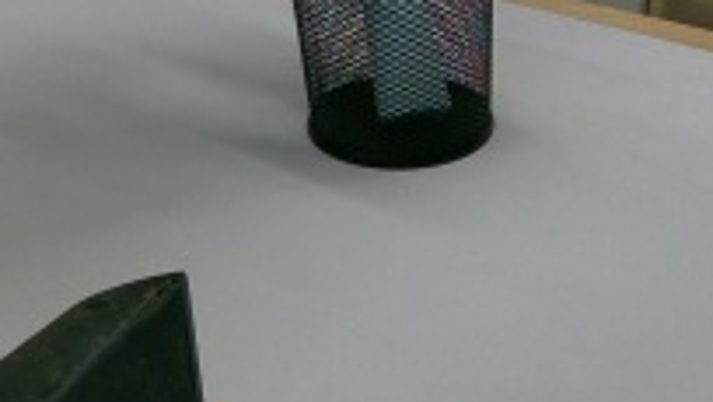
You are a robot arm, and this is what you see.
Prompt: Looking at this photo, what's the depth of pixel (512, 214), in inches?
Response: 11.1 in

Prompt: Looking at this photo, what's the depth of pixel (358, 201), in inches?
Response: 11.7 in

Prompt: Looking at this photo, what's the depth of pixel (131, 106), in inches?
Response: 15.1 in

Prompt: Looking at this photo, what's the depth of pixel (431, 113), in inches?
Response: 12.1 in

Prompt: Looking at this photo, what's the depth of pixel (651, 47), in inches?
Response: 16.5 in

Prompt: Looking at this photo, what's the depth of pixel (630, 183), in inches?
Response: 11.6 in

